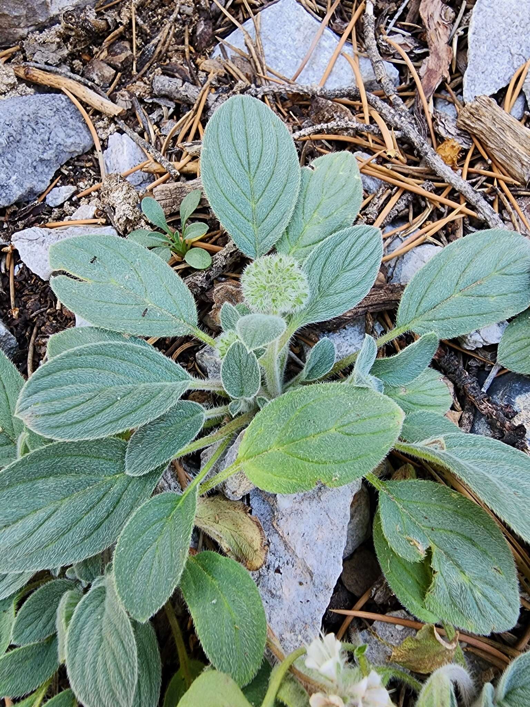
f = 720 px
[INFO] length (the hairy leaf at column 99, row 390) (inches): 1.8
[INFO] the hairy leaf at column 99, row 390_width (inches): 0.9
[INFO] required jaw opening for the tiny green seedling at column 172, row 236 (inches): 1.0
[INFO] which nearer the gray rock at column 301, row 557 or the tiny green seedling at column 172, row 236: gray rock
